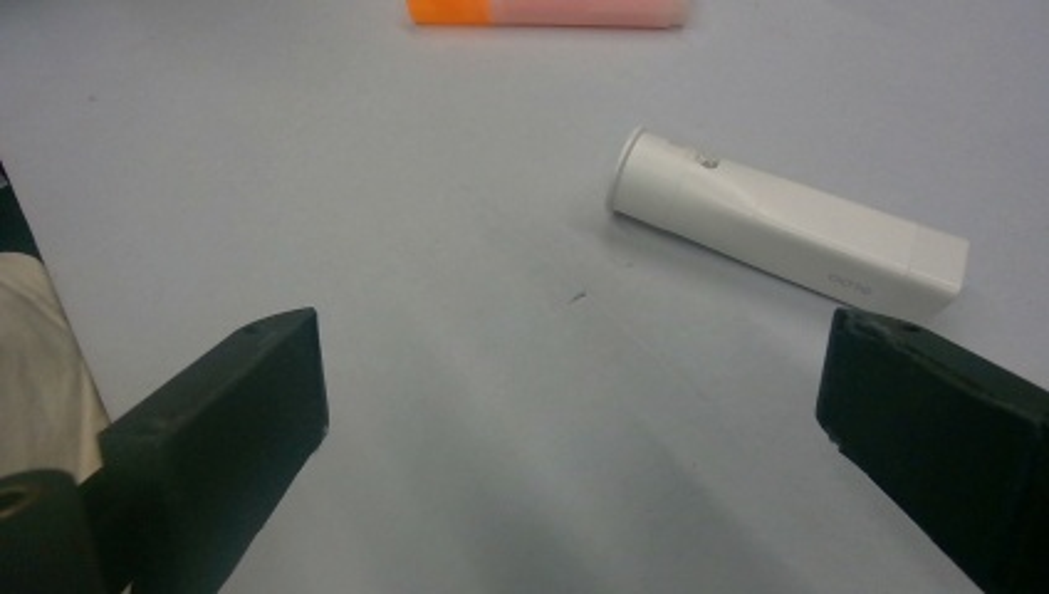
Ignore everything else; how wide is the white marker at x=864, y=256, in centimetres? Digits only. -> 2.4
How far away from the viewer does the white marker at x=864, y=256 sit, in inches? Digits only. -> 5.2
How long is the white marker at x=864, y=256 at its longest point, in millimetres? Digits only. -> 86
